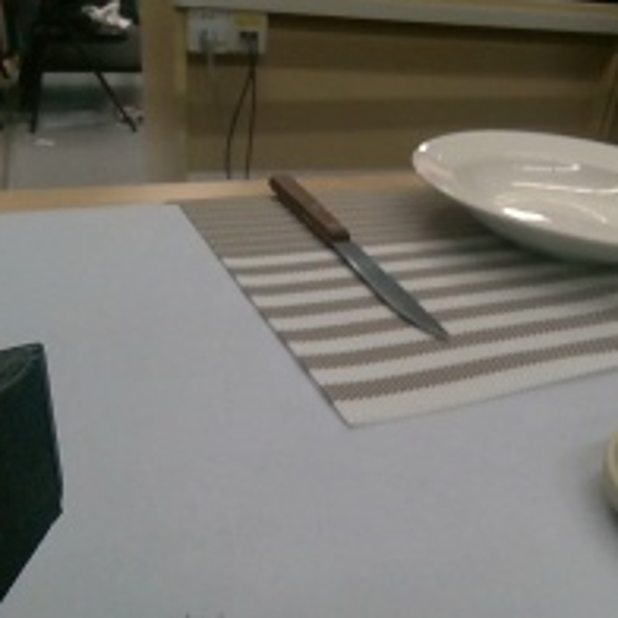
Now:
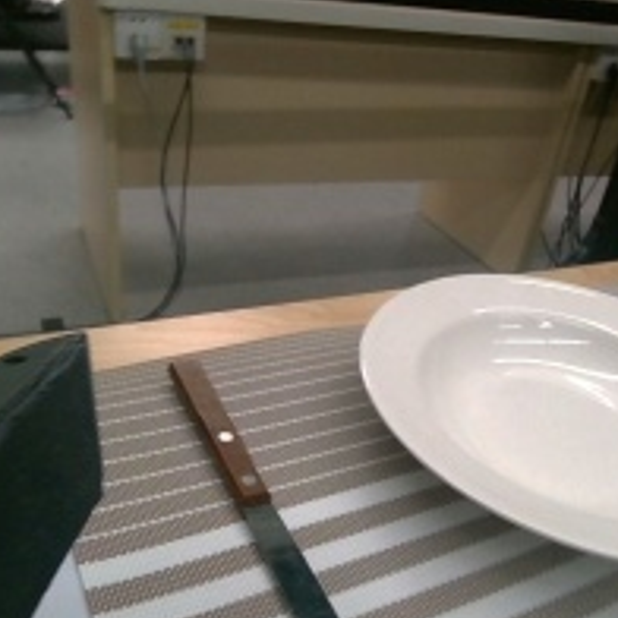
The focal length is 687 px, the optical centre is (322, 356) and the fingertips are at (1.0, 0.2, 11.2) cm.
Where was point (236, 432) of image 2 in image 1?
[322, 208]
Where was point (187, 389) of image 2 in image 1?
[283, 186]
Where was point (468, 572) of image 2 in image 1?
[493, 279]
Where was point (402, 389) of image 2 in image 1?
[445, 175]
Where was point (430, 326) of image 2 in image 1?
[466, 157]
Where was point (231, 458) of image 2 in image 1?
[321, 215]
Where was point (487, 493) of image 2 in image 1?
[506, 216]
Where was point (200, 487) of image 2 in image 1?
[297, 235]
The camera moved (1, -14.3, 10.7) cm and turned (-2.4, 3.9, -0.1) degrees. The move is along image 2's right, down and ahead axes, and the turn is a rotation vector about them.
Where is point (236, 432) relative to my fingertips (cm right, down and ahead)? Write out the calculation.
In image 1: (322, 208)
Lens distortion: small
Without the rotation = (322, 208) rotated by (2.4, -3.9, 0.1) degrees = (275, 177)
Disparity in y = 177 − 432 = -255 px
Pixels from centre = 177 − 356 = -179 px
Depth = (focal length × move down − pixels from centre × move ahead) / disparity = (687 × (-14.3) − (-179) × 10.7) / (-255) = (-9824.1 − (-1915.3)) / (-255) = -7908.8 / (-255) = 31.0 cm
Right of the camera = (x − centre x) × depth / focal length = (236 − 322) × 31.0 / 687 = -3.9 cm
Down from the camera = (y − centre y) × depth / focal length = (432 − 356) × 31.0 / 687 = 3.4 cm
From the fingertips = (right, down, depth) − fingertips = (-3.9, 3.4, 31.0) − (1.0, 0.2, 11.2) = (-4.9, 3.2, 19.8) cm
Between the fingers? no
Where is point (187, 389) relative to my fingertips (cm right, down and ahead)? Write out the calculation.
In image 1: (283, 186)
Lens distortion: small
Without the rotation = (283, 186) rotated by (2.4, -3.9, 0.1) degrees = (235, 154)
Disparity in y = 154 − 389 = -235 px
Pixels from centre = 154 − 356 = -202 px
Depth = (focal length × move down − pixels from centre × move ahead) / disparity = (687 × (-14.3) − (-202) × 10.7) / (-235) = (-9824.1 − (-2161.4)) / (-235) = -7662.7 / (-235) = 32.6 cm
Right of the camera = (x − centre x) × depth / focal length = (187 − 322) × 32.6 / 687 = -6.4 cm
Down from the camera = (y − centre y) × depth / focal length = (389 − 356) × 32.6 / 687 = 1.6 cm
From the fingertips = (right, down, depth) − fingertips = (-6.4, 1.6, 32.6) − (1.0, 0.2, 11.2) = (-7.4, 1.4, 21.4) cm
Between the fingers? no
